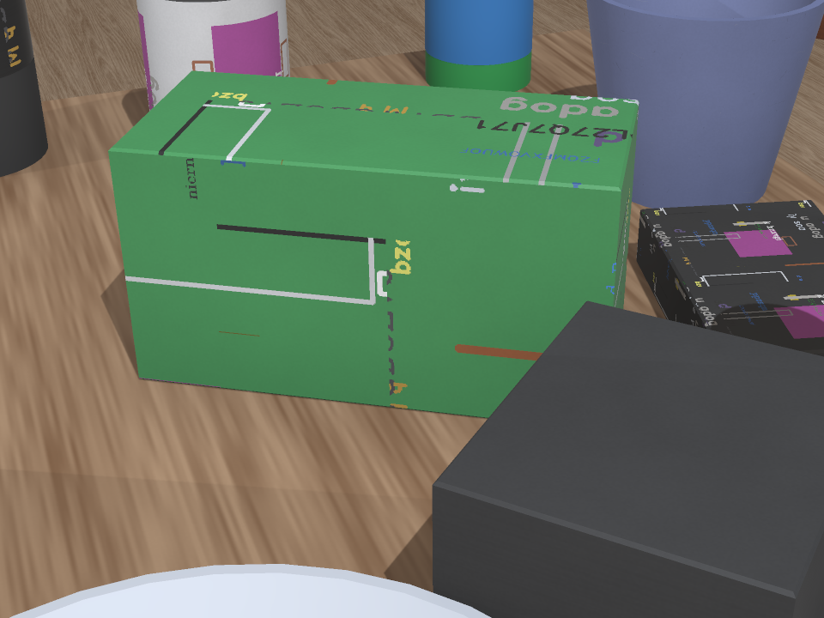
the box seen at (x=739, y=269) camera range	41.8 cm.
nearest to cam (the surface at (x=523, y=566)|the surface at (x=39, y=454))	The surface at (x=523, y=566).
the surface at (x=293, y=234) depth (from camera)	36.9 cm.
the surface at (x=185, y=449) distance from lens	37.5 cm.
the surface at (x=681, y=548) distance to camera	25.8 cm.
